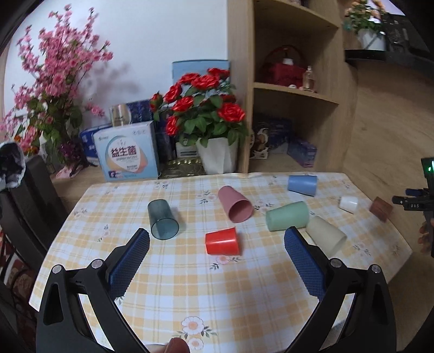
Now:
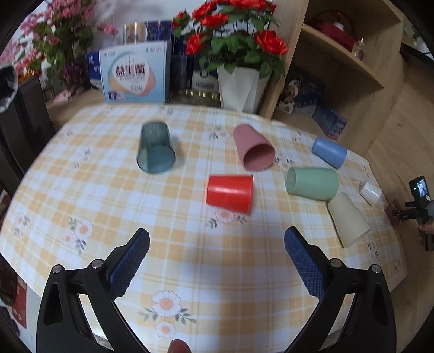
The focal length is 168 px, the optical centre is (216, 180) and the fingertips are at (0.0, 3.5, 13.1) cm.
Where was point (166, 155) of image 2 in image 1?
[171, 225]
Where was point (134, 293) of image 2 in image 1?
[168, 322]
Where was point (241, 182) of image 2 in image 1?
[228, 234]
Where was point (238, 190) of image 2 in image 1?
[228, 240]
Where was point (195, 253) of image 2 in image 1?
[206, 288]
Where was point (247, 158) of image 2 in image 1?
[232, 214]
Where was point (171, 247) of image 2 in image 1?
[189, 287]
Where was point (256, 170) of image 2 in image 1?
[240, 221]
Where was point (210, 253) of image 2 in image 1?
[217, 286]
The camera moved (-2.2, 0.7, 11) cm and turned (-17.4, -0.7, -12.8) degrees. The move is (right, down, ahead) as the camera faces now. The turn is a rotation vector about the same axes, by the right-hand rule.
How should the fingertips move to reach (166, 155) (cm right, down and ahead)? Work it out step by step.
Match in image 1: (171, 225)
Lens distortion: small
With the camera's turn undone = (171, 225) rotated by (17.4, 0.7, 12.8) degrees = (171, 163)
Shift in y = 163 - 155 = 8 px, too small to triangulate
Depth by eye: about 29.9 cm
Right of the camera: about -9.1 cm
Down from the camera: about -4.5 cm
From the fingertips = (right, down, depth) - fingertips = (-9.1, -4.5, 29.9) - (0.0, 3.5, 13.1) = (-9.1, -8.0, 16.8) cm
Would closing now pinch that exact spot? no
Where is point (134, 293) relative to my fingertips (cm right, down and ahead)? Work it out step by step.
Match in image 1: (168, 322)
Lens distortion: too large to triangulate
Depth by eye: about 16.5 cm
Right of the camera: about -10.8 cm
Down from the camera: about 15.0 cm
From the fingertips = (right, down, depth) - fingertips = (-10.8, 15.0, 16.5) - (0.0, 3.5, 13.1) = (-10.8, 11.5, 3.4) cm
Would closing now pinch that exact spot? no
